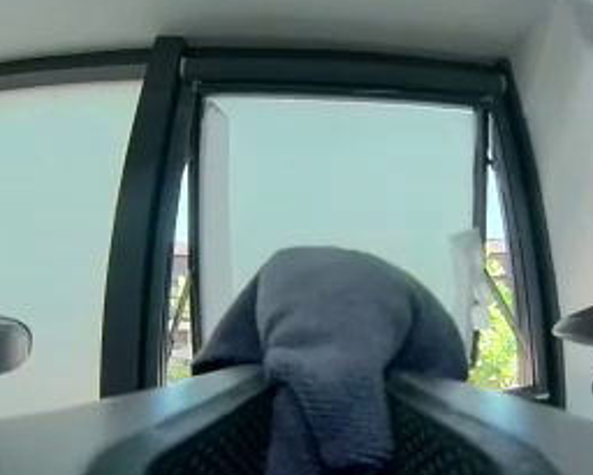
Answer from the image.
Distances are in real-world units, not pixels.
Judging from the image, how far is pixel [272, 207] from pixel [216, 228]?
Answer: 6.3 inches
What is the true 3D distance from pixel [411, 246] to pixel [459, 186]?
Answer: 9.2 inches
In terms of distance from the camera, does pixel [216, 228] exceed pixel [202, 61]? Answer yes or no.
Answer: Yes
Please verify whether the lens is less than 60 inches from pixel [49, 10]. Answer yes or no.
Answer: Yes
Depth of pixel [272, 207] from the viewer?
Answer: 37.1 inches
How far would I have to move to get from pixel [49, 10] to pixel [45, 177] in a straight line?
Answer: 17.3 inches
